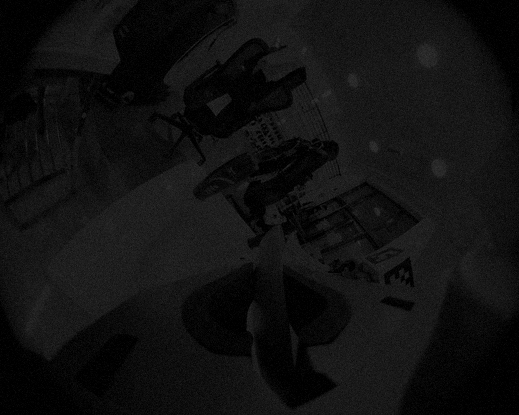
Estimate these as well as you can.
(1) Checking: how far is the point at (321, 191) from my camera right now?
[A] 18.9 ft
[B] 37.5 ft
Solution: A
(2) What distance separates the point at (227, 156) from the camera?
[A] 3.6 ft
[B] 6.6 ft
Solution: B
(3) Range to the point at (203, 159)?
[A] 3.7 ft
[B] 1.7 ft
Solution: A
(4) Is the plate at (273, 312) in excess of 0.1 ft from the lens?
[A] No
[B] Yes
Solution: B
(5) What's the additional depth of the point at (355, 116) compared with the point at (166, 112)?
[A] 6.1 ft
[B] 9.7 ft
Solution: B
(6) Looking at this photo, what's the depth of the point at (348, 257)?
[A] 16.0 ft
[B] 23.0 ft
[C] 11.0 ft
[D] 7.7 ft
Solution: C
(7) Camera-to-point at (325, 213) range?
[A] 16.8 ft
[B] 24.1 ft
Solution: A
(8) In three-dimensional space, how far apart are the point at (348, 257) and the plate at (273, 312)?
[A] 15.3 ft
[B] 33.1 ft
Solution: A
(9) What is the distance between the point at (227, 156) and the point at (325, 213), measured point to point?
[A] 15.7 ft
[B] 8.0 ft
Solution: A
